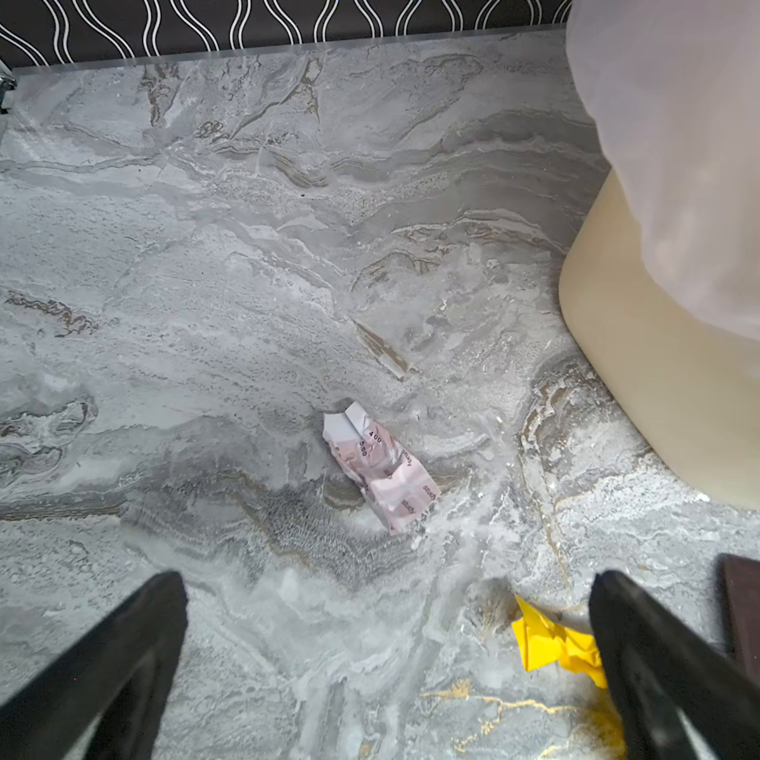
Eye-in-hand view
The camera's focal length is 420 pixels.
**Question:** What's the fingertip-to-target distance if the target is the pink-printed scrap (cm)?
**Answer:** About 14 cm

